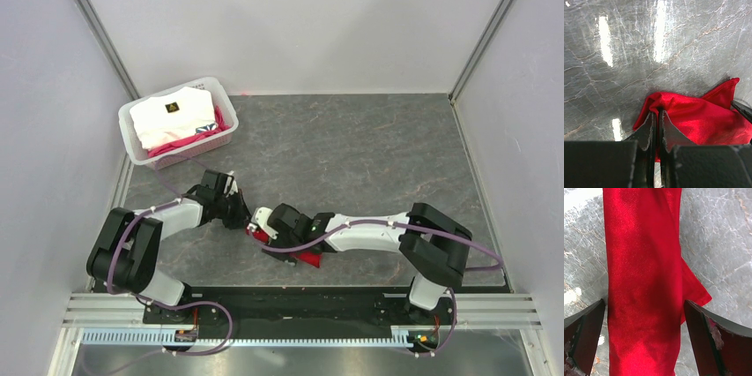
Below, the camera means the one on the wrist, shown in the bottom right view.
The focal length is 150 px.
<question>Work out how far the red napkin at <642, 274> is from the camera's viewpoint. A rough figure will do. Answer in a sentence.</question>
<answer>The distance from the camera to the red napkin at <642, 274> is 12 cm.</answer>
<question>At what distance from the camera does pixel <738, 262> appear? A rough figure will do. Answer in a sentence.</question>
<answer>Measured from the camera, pixel <738, 262> is 18 cm away.</answer>
<question>How far does the camera sit from pixel <601, 205>? A rough figure will do. Answer in a sentence.</question>
<answer>The estimated depth of pixel <601, 205> from the camera is 12 cm.</answer>
<question>Range to pixel <645, 248>? A rough figure will do. Answer in a sentence.</question>
<answer>Along the camera's viewing axis, pixel <645, 248> is 11 cm out.</answer>
